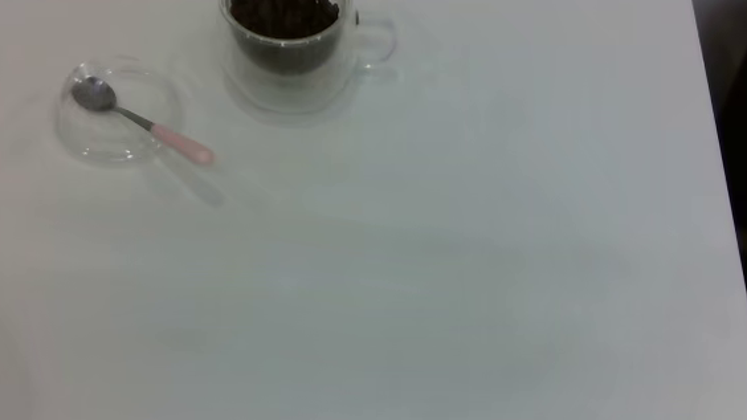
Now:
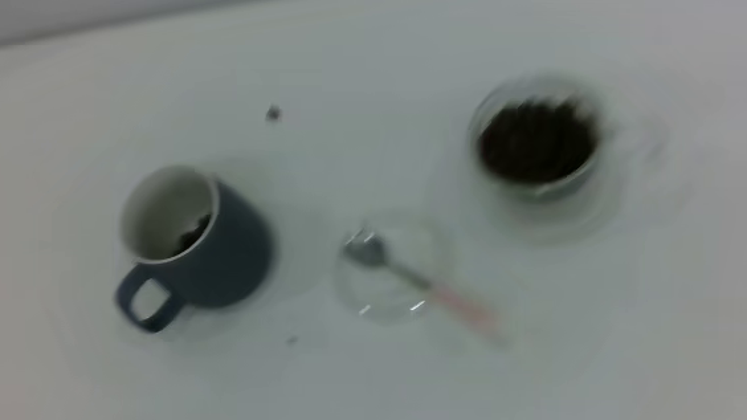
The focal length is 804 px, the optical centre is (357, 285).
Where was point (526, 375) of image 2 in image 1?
[238, 230]
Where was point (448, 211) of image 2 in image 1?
[187, 76]
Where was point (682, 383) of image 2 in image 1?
[381, 252]
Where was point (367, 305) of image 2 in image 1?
[83, 145]
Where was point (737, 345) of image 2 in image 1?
[432, 226]
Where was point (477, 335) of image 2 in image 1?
[196, 189]
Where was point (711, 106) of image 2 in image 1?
[440, 39]
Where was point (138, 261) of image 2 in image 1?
out of view
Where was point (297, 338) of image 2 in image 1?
out of view
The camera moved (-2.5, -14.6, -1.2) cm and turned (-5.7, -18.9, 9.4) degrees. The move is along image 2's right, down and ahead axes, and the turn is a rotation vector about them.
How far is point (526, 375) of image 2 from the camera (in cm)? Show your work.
Same point in image 1: (238, 230)
Lens distortion: small
With the camera's turn undone = (238, 230) rotated by (5.7, 18.9, -9.4) degrees = (491, 147)
Disparity in y = 147 - 375 = -228 px
Pixels from centre = 147 - 285 = -138 px
Depth = (focal length * move down - pixels from centre * move ahead) / disparity = (804 * (-14.6) - (-138) * (-1.2)) / (-228) = (-11738.4 - 165.6) / (-228) = -11904 / (-228) = 52.2 cm
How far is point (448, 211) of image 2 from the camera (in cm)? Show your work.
Same point in image 1: (187, 76)
Lens distortion: small
With the camera's turn undone = (187, 76) rotated by (5.7, 18.9, -9.4) degrees = (414, 3)
Disparity in y = 3 - 211 = -208 px
Pixels from centre = 3 - 285 = -282 px
Depth = (focal length * move down - pixels from centre * move ahead) / disparity = (804 * (-14.6) - (-282) * (-1.2)) / (-208) = (-11738.4 - 338.4) / (-208) = -12076.8 / (-208) = 58.1 cm
